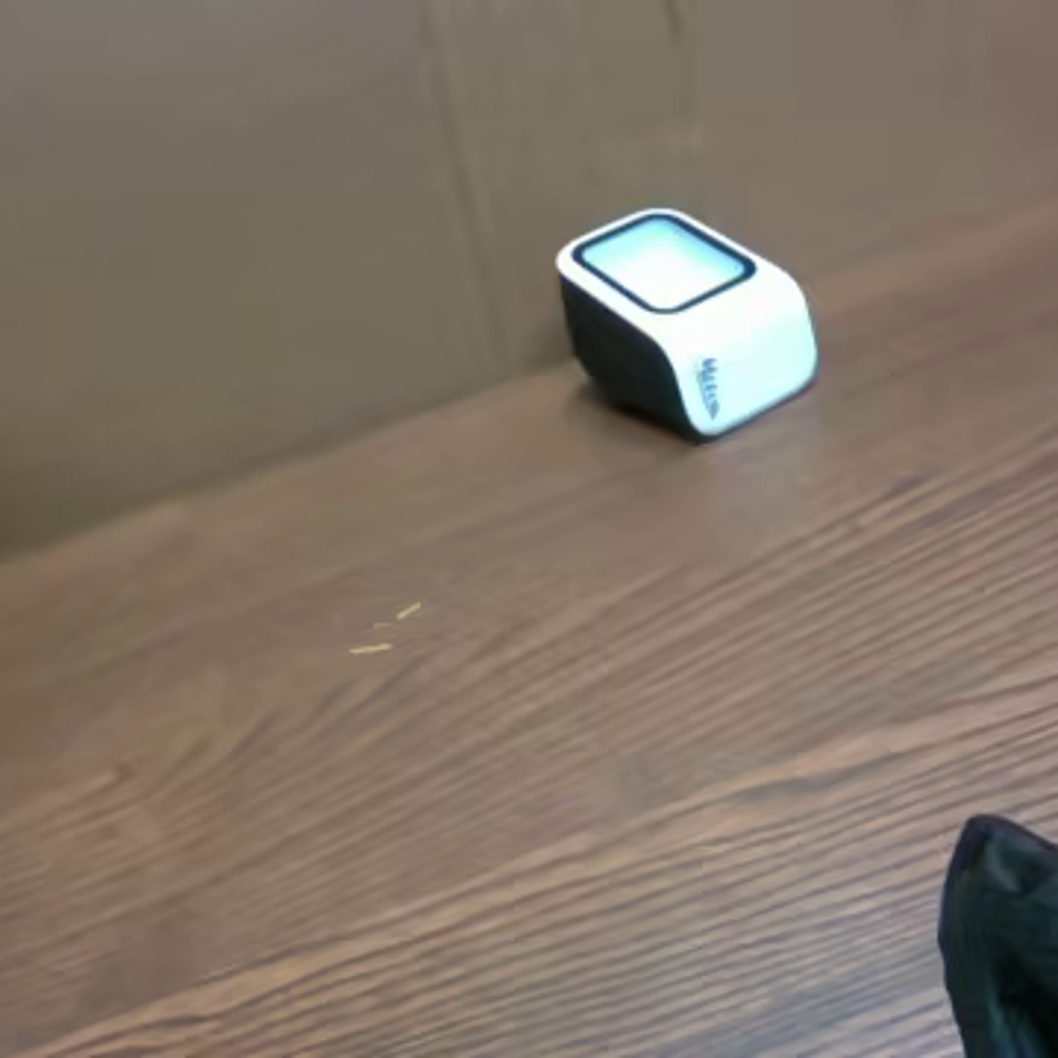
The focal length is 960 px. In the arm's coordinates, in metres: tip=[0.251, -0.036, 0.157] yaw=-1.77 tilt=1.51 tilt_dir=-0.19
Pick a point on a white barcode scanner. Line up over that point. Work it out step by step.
White barcode scanner: pixel (686, 310)
Spot straight below the gripper: below the picture
Offset right in the picture ≈ 0.110 m
Offset up in the picture ≈ 0.406 m
Picture right, in the arm's axes = (cos(yaw), sin(yaw)) = (cos(-1.77), sin(-1.77)) = (-0.198, -0.980)
Picture up, in the arm's axes = (-sin(yaw), cos(yaw)) = (0.980, -0.198)
Move = offset right × picture right + offset up × picture up = 0.110 × (-0.198, -0.980) + 0.406 × (0.980, -0.198) = (0.376, -0.188) m
New position = tip + move = (0.251, -0.036) + (0.376, -0.188) = (0.627, -0.224) m
Length of the move = √(0.376² + (-0.188)²) = 0.420 m
Lined up before the move (within 0.02 m)? 0.420 ≥ 0.02, so no
